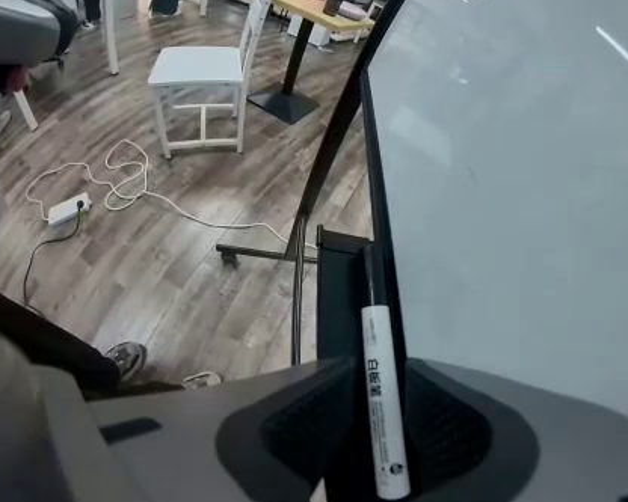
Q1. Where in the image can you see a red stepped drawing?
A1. There isn't a red stepped drawing in this view.

